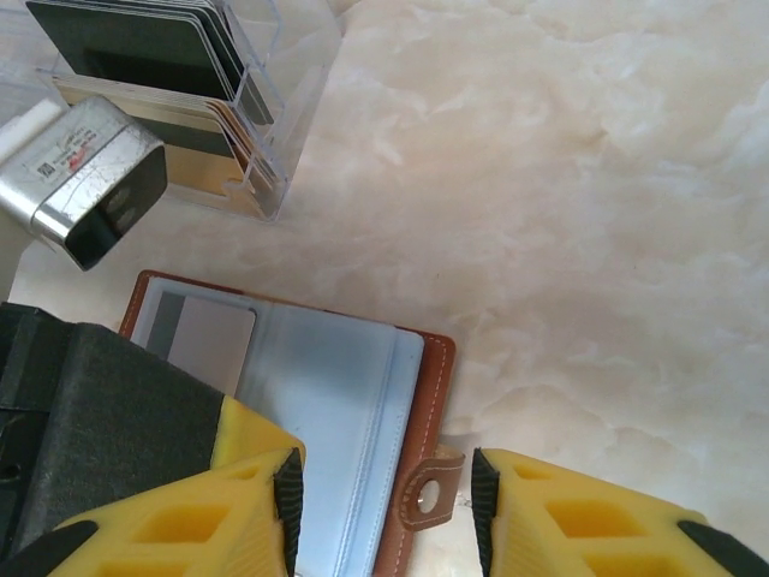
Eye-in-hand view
Are you pointing at the grey card at <210, 343> closely enough that the miss is under 40 millimetres?
A) Yes
B) No
B
How far off is the silver-cased block at <90, 180> from the fingertips in each gripper direction?
A) right by 79 millimetres, down by 45 millimetres, forward by 58 millimetres
B) left by 79 millimetres, up by 45 millimetres, forward by 58 millimetres
C) left by 79 millimetres, down by 45 millimetres, forward by 58 millimetres
D) right by 79 millimetres, up by 45 millimetres, forward by 58 millimetres
B
Along the line the hand is pointing, how far ahead of the fingertips does the grey card at <210, 343> lie?
A) 306 millimetres
B) 183 millimetres
C) 110 millimetres
D) 66 millimetres
C
